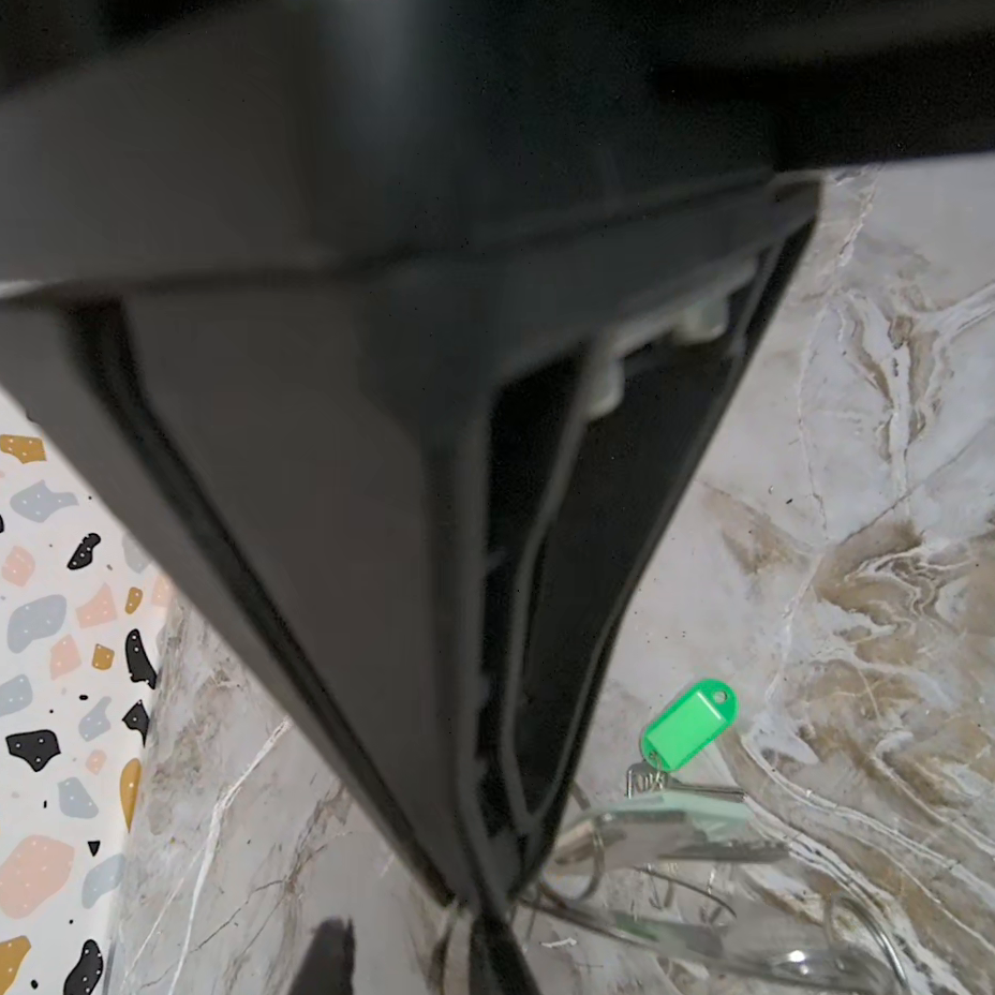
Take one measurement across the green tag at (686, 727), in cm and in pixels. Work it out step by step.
True size ≈ 5.0 cm
Opposite edges: (646, 762), (731, 689)
Size in pixels = √((731 - 646)² + (762 - 689)²) = 112 px
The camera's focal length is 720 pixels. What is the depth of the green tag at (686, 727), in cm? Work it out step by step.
Depth = focal length · true size / size in pixels = 720 · 5.0 / 112 = 32.1 cm
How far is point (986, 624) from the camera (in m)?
0.275
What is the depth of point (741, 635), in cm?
33.3
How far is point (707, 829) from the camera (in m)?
0.315
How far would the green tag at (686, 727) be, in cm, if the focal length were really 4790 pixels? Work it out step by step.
Depth = focal length · true size / size in pixels = 4790 · 5.0 / 112 = 213.8 cm
